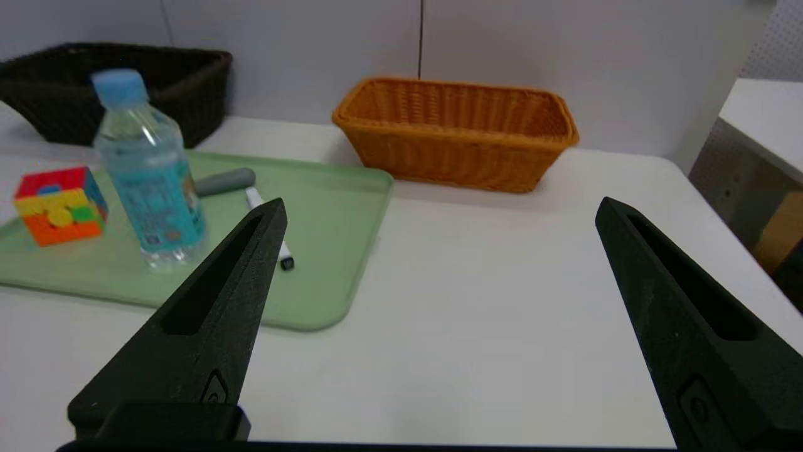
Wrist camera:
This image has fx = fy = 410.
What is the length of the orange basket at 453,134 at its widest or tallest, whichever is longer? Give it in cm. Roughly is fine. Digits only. 27
